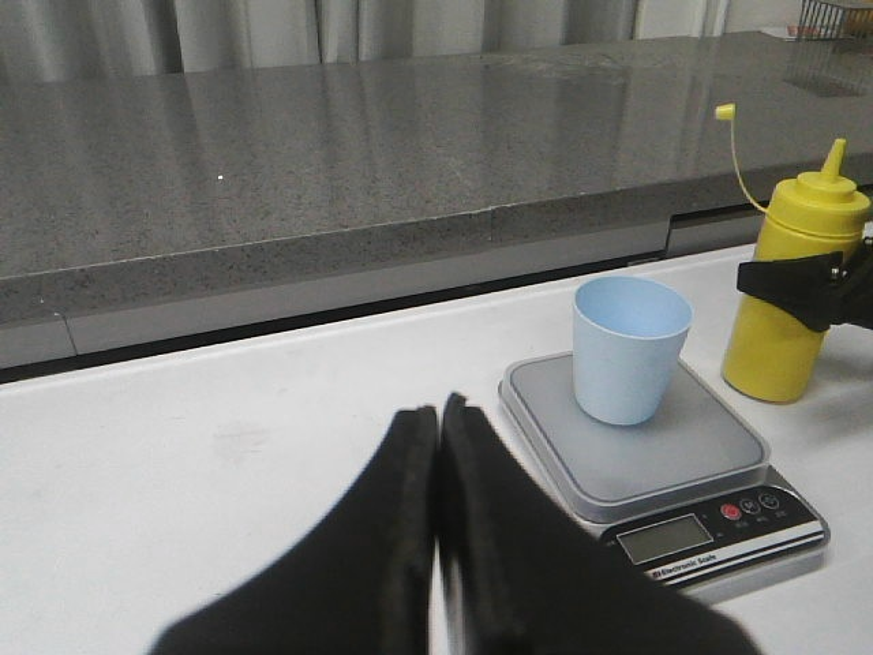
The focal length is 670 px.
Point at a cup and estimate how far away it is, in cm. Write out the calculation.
Location: (632, 321)
Endpoints: (626, 425), (635, 277)
Size in the image = sqrt((635 - 626)^2 + (425 - 277)^2) = 148 px
Actual size: about 10.1 cm
Distance = focal length * actual size / size in the image = 670 * 10.1 / 148 = 45.7 cm
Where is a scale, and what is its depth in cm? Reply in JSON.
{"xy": [679, 494], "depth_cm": 41.8}
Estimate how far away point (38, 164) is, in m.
0.716
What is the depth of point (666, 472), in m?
0.426
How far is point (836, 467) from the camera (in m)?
0.474
